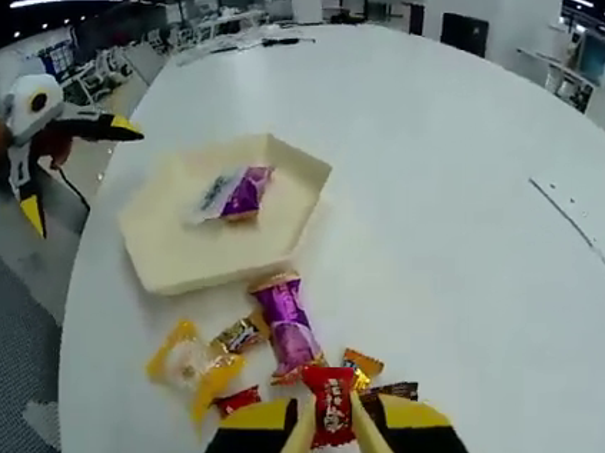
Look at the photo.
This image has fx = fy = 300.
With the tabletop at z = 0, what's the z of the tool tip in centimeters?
6.2 cm.
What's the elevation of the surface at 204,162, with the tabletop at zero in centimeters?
2.0 cm.
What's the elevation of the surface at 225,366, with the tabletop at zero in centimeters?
2.2 cm.
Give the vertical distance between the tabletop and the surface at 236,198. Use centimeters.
2.5 cm.
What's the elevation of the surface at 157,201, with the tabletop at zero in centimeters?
1.6 cm.
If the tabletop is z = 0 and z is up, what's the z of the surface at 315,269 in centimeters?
0.0 cm.
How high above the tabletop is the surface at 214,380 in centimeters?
2.1 cm.
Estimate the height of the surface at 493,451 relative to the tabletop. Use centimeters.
0.0 cm.
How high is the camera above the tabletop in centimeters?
19.7 cm.
